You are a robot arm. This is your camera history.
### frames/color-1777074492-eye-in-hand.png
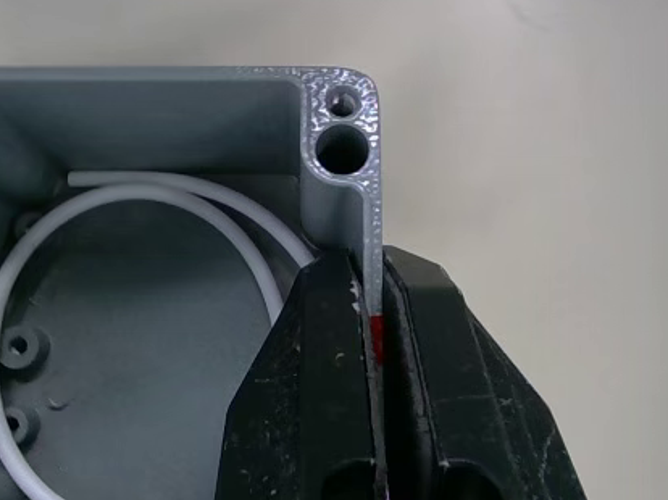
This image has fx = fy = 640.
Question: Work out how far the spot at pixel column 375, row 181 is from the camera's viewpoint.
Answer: 83 mm

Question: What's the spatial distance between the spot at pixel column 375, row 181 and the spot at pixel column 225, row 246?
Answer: 41 mm

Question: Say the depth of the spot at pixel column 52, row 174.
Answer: 111 mm

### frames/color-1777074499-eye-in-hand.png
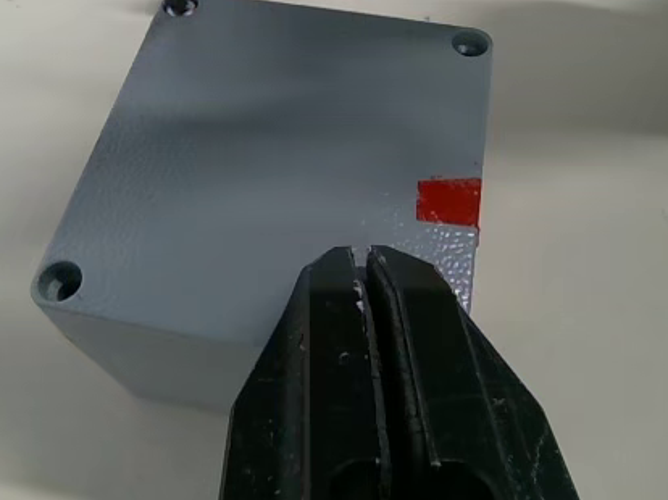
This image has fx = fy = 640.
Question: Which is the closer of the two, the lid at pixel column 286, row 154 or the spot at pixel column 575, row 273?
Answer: the lid at pixel column 286, row 154

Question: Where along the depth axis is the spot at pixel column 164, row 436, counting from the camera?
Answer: 142 mm

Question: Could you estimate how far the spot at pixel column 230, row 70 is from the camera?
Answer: 124 mm

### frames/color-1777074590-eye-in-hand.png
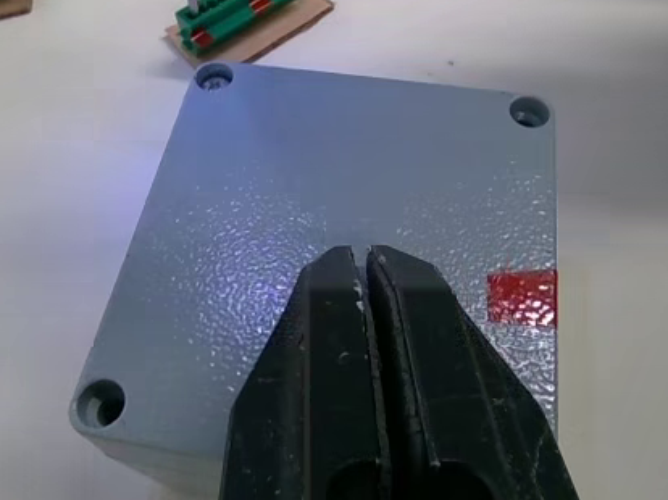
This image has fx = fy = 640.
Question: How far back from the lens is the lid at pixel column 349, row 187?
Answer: 114 mm

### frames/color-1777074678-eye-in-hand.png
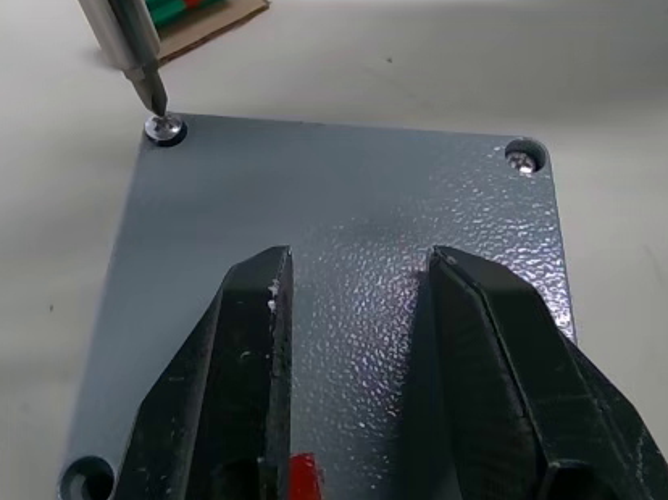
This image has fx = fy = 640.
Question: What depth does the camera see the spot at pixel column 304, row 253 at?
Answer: 103 mm

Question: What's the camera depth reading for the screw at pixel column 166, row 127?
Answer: 114 mm

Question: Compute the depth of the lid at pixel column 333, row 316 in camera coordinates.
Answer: 99 mm

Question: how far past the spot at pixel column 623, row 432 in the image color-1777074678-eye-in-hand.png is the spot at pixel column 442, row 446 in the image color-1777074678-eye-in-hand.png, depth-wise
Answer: 29 mm

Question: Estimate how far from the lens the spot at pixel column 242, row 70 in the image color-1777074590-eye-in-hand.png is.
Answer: 127 mm

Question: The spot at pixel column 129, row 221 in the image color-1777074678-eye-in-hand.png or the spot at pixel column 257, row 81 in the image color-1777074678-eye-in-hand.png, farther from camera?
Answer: the spot at pixel column 257, row 81 in the image color-1777074678-eye-in-hand.png

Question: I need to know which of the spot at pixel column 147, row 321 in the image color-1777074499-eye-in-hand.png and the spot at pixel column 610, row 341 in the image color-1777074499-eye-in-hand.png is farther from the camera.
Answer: the spot at pixel column 610, row 341 in the image color-1777074499-eye-in-hand.png

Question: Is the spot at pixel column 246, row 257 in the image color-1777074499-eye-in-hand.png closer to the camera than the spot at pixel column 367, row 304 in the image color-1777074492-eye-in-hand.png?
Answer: nope

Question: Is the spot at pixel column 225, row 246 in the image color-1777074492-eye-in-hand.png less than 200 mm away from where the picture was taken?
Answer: yep

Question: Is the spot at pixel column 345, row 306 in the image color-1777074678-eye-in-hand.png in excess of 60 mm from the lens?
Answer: yep

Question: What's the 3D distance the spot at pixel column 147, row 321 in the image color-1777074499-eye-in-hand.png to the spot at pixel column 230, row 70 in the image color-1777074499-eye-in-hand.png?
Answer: 54 mm

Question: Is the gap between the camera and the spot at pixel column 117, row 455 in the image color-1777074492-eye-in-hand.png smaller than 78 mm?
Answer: nope

